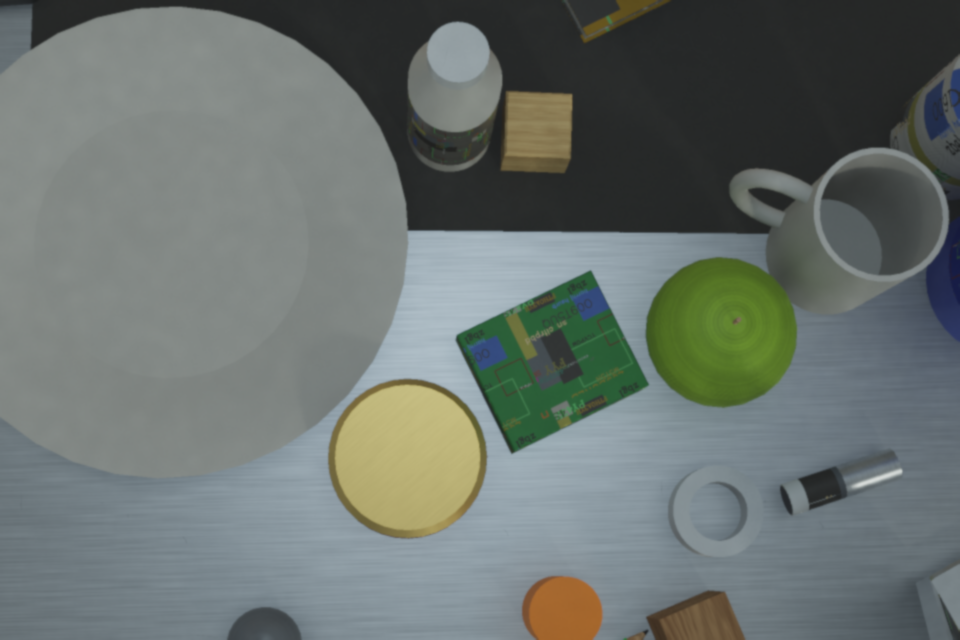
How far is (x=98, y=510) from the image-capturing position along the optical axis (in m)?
0.903

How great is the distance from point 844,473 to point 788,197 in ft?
0.527

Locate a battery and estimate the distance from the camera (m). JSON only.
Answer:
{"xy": [841, 481], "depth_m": 0.907}

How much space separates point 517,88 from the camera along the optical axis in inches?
37.35

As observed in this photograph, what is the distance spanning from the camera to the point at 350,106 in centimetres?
92.4

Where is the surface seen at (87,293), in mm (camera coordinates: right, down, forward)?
(-217, -15, 916)

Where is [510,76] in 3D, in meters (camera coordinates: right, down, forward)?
(0.017, -0.140, 0.949)

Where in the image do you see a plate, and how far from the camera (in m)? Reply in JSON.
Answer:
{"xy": [188, 242], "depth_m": 0.923}

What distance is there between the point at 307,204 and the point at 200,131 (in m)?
0.073

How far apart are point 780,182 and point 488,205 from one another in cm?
17.4

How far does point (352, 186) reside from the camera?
92.3cm

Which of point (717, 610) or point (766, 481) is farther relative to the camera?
point (766, 481)

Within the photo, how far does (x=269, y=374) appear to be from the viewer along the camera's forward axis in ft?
2.982

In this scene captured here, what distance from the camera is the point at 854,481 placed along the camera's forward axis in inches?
35.71

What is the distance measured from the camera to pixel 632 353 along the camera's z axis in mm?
904

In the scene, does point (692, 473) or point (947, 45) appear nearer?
point (692, 473)

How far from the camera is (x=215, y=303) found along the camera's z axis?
3.013ft

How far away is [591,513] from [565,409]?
0.063m
